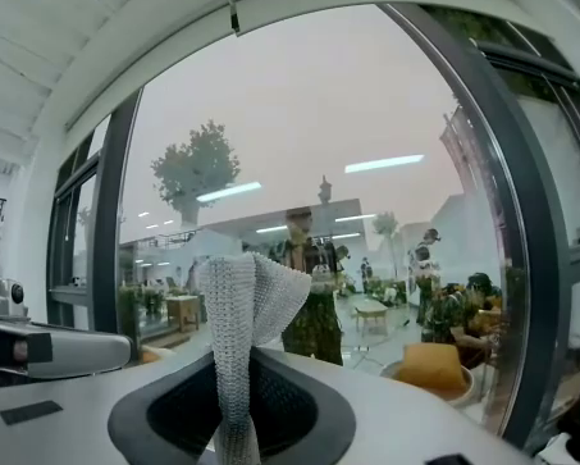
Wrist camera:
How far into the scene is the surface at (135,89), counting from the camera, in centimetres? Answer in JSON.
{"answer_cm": 67.4}

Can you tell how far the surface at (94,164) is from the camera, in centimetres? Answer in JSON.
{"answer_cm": 72.9}

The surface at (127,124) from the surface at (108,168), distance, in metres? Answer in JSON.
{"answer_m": 0.348}

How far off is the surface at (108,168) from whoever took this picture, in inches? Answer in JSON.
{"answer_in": 27.7}

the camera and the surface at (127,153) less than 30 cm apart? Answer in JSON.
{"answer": false}

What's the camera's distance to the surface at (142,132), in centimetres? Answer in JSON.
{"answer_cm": 90.9}

